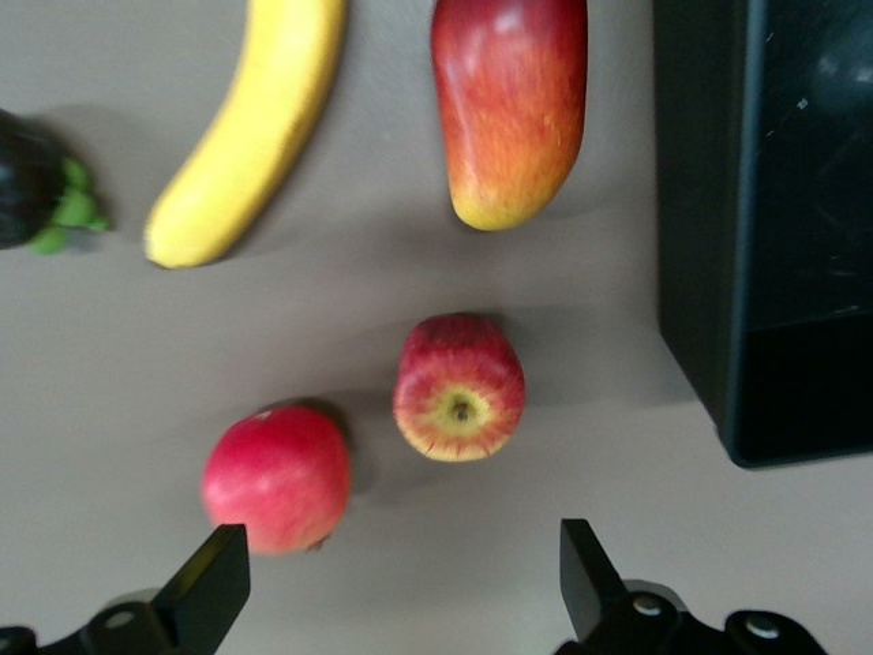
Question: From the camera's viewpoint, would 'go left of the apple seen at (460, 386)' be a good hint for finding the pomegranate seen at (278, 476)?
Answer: yes

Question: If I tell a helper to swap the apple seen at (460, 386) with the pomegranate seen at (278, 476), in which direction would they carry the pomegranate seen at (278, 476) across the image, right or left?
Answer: right

